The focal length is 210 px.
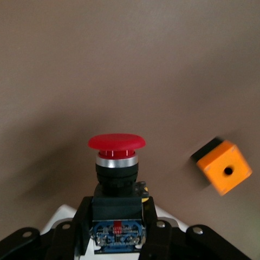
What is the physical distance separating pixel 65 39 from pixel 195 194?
41.6 centimetres

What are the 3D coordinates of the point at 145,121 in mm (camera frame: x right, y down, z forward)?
(31, -17, 417)

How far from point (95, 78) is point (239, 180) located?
0.34 metres

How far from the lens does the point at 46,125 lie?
394 millimetres

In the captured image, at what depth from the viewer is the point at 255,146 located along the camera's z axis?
0.47 metres

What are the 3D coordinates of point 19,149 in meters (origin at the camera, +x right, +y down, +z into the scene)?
(-0.210, 0.037, 0.398)

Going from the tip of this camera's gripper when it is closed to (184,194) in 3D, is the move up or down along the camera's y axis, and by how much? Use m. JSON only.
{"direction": "down", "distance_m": 0.086}

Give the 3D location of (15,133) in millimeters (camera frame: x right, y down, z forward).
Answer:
(-214, 6, 390)

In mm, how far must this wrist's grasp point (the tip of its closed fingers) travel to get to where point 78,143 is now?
265

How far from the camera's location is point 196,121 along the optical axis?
16.99 inches

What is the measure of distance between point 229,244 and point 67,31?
376 mm

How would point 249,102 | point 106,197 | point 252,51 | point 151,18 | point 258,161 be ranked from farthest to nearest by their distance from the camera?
point 258,161
point 249,102
point 252,51
point 151,18
point 106,197

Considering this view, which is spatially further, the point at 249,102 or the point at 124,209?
the point at 249,102

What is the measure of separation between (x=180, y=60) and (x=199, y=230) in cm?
34.7

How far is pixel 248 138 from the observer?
0.46 m

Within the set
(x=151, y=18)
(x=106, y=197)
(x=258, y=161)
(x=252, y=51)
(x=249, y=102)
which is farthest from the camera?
(x=258, y=161)

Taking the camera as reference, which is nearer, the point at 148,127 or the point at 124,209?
the point at 124,209

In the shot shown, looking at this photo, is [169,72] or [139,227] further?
[169,72]

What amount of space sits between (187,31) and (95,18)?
0.17 m

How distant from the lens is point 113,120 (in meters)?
0.41

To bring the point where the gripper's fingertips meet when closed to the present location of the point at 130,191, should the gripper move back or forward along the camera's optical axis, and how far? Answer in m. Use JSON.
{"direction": "back", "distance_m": 0.022}

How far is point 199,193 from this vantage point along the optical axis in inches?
18.79

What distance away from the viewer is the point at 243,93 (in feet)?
1.41

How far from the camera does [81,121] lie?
40.1 centimetres

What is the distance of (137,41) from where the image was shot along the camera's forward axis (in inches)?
14.83

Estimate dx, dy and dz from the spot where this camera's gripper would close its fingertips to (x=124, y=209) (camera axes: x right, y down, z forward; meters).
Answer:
(0.006, -0.009, -0.027)

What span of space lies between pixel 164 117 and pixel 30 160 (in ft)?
0.90
